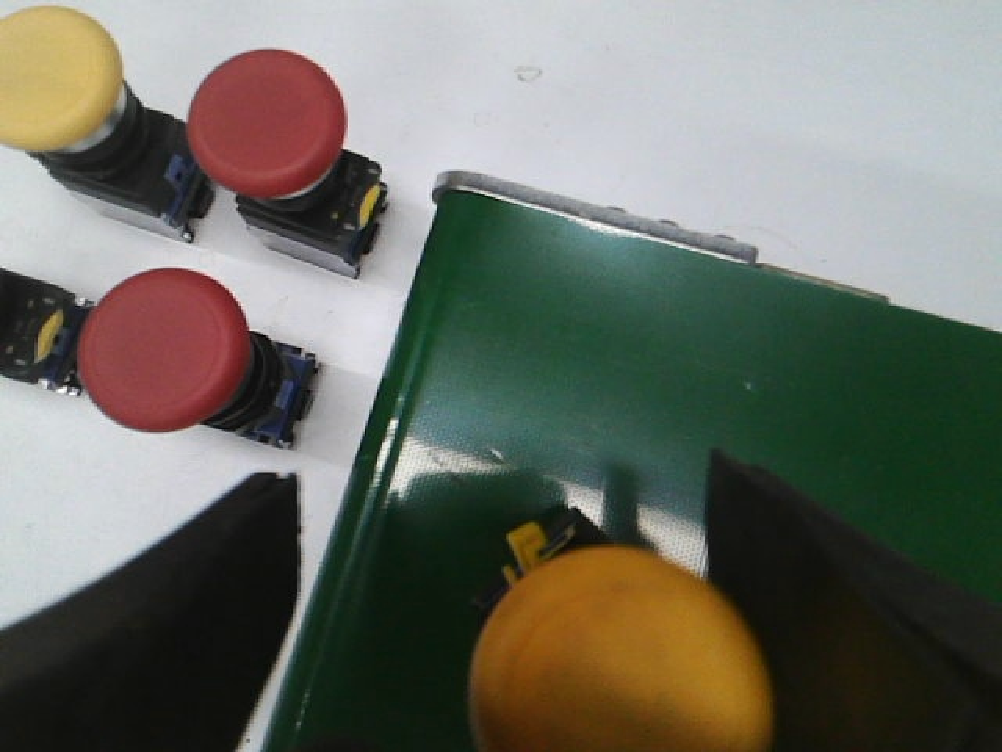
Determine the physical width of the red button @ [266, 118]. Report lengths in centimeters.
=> 3.7 cm
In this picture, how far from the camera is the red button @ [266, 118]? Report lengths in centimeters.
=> 18.5 cm
